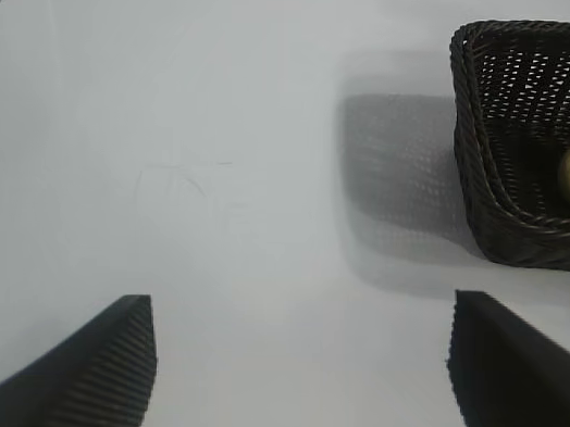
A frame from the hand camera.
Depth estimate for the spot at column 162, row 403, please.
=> 34.4 centimetres
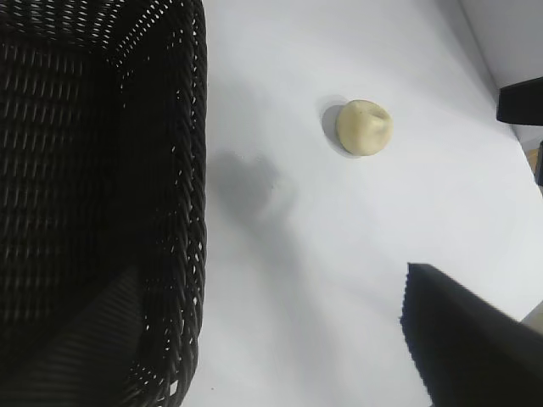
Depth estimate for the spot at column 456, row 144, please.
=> 71.6 centimetres
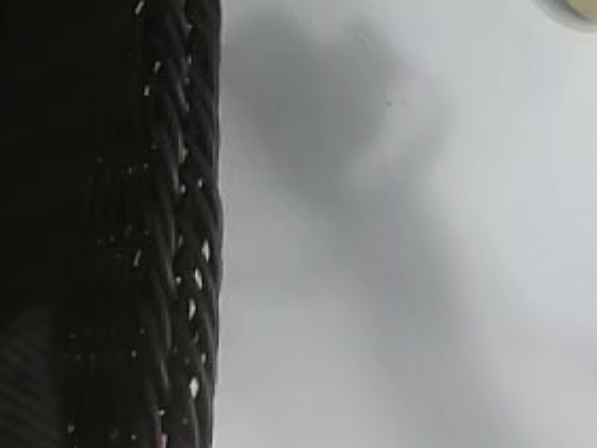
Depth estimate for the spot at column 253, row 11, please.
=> 47.4 centimetres
